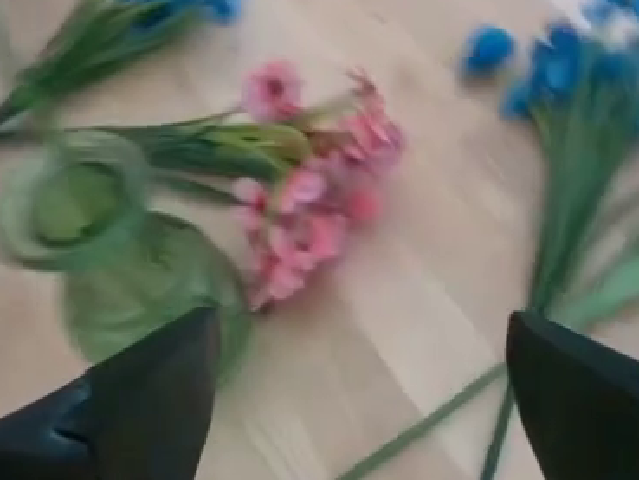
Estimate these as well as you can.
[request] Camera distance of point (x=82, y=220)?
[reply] Depth: 16.3cm.
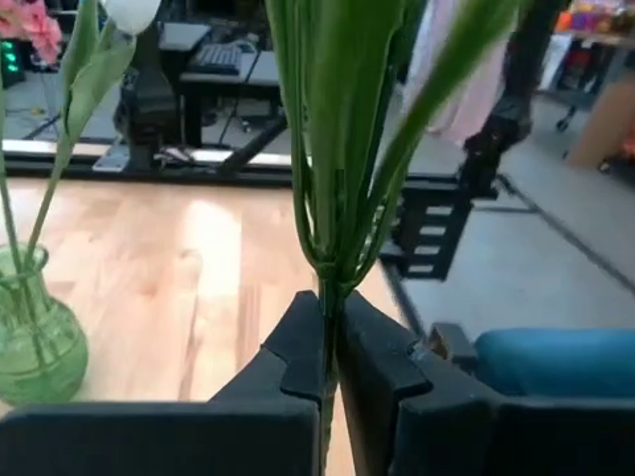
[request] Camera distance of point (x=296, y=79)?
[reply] Depth: 8.6cm.
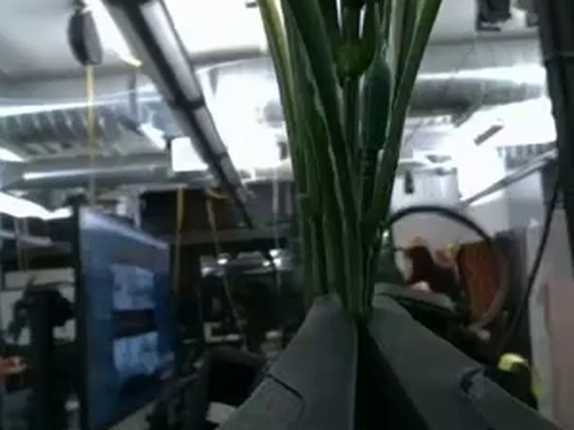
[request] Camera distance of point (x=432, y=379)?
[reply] Depth: 7.3cm.
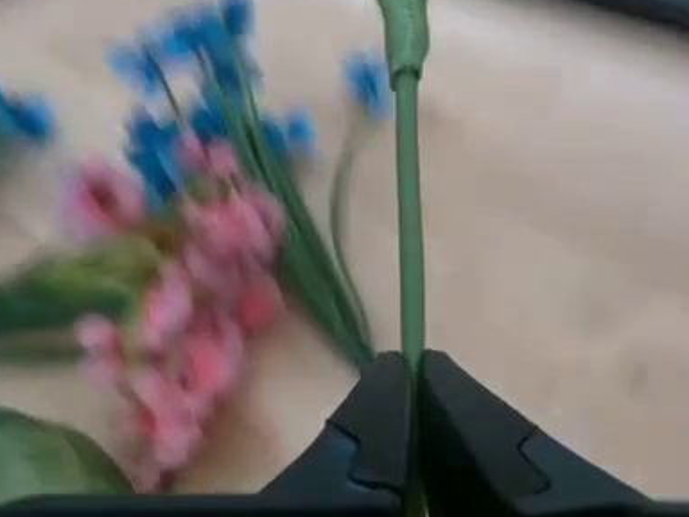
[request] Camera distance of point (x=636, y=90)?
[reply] Depth: 29.8cm.
